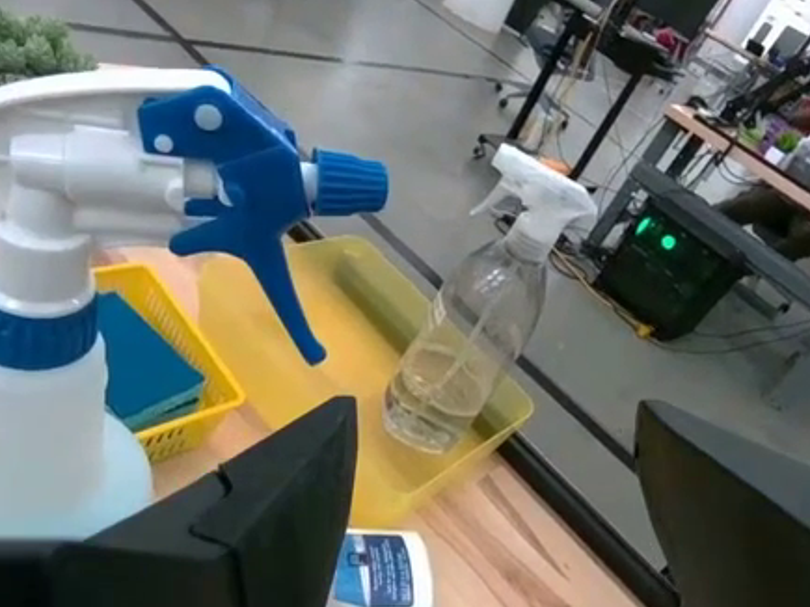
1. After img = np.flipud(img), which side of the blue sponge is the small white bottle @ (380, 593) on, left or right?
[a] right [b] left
[a]
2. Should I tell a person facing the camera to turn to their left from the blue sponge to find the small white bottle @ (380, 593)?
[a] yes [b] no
[a]
